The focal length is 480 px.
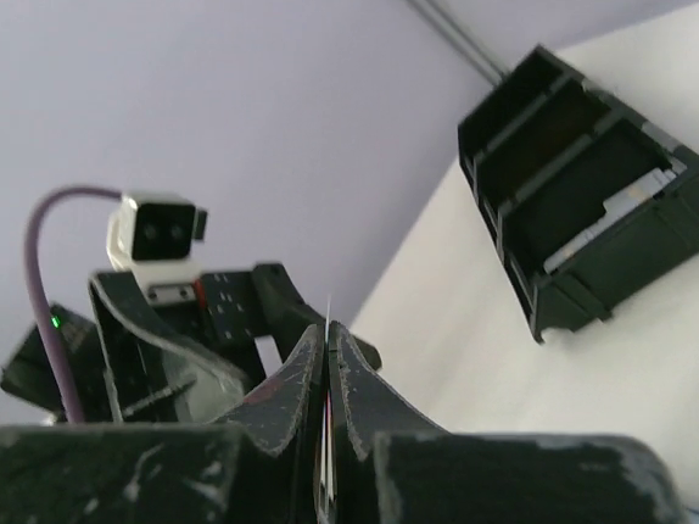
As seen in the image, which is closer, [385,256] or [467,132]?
[467,132]

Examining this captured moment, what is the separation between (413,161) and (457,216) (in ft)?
0.632

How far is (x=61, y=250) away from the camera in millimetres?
672

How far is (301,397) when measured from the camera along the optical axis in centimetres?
8.8

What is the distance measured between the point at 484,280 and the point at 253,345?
0.350m

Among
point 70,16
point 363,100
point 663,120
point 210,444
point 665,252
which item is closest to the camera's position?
point 210,444

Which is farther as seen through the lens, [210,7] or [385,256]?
[385,256]

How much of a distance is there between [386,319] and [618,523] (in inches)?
26.64

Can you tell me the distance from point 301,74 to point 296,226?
24.1 cm

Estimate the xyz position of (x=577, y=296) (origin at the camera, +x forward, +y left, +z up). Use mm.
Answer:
(392, -187, -28)

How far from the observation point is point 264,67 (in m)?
0.740

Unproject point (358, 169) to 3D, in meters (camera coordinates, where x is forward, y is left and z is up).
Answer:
(0.820, -0.015, 0.157)

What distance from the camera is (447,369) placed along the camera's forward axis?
536mm

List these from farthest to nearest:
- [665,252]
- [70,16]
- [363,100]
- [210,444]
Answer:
1. [363,100]
2. [70,16]
3. [665,252]
4. [210,444]

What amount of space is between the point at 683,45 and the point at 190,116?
63.0cm

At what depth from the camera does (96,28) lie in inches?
25.60

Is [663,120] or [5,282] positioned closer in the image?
[663,120]

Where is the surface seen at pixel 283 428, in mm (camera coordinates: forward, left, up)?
(73, 10, -26)

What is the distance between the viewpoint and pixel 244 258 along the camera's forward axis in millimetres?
768

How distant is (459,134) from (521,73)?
10.9cm

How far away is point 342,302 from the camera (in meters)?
0.842

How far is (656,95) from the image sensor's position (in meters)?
0.515

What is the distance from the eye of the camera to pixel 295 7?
0.745 metres
